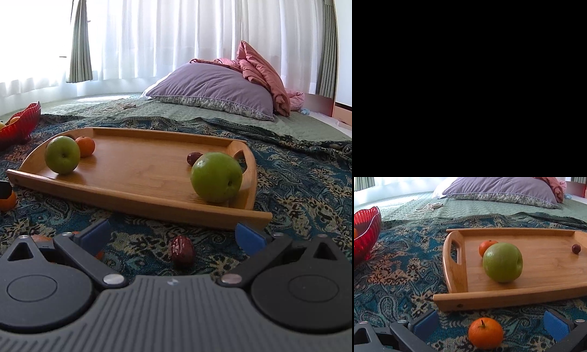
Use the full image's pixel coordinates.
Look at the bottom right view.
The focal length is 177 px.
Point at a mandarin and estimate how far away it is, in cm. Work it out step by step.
Position in the image: (486, 333)
Edge pixels: (467, 333), (503, 333)
Apparent span = 503 - 467 = 36 px
Physical span ~ 3.6 cm
Distance = focal length * physical span / apparent span = 177 * 3.6 / 36 = 17.7 cm
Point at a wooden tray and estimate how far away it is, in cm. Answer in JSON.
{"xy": [455, 272], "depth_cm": 24.6}
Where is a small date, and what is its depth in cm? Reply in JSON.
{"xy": [576, 249], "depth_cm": 35.7}
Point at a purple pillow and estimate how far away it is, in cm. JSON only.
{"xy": [500, 182], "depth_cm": 92.0}
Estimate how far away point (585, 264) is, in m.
0.321
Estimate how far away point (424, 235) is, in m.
0.411
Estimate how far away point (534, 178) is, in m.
0.945
